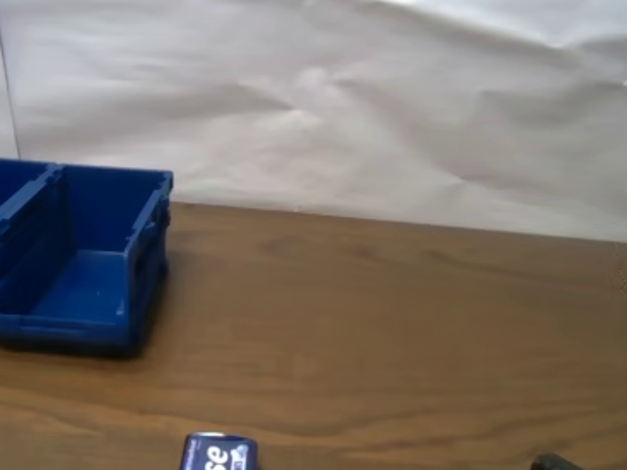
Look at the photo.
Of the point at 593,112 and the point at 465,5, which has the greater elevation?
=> point at 465,5
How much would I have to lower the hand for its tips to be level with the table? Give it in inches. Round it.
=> 7
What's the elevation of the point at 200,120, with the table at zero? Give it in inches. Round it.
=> 4
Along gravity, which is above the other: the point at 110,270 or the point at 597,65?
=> point at 597,65
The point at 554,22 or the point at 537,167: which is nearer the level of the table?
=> point at 537,167
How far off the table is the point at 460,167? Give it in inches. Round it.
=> 3
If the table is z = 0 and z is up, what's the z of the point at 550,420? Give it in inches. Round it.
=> 0
